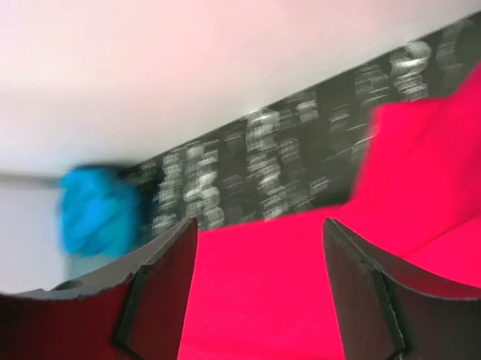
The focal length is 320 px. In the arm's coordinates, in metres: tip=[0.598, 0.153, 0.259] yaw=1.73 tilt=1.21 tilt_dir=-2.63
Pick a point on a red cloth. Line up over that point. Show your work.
Red cloth: pixel (435, 201)
Where the gripper would land: (419, 236)
Offset right in the picture ≈ 0.020 m
Offset up in the picture ≈ 0.033 m
Picture right, in the arm's axes = (cos(yaw), sin(yaw)) = (cos(1.73), sin(1.73)) = (-0.159, 0.987)
Picture up, in the arm's axes = (-sin(yaw), cos(yaw)) = (-0.987, -0.159)
Move = offset right × picture right + offset up × picture up = 0.020 × (-0.159, 0.987) + 0.033 × (-0.987, -0.159) = (-0.036, 0.014) m
Goal = tip + move = (0.598, 0.153) + (-0.036, 0.014) = (0.562, 0.167) m
Distance to move = √((-0.036)² + 0.014²) = 0.039 m
Lined up already (within 0.02 m)? 0.039 ≥ 0.02, so no
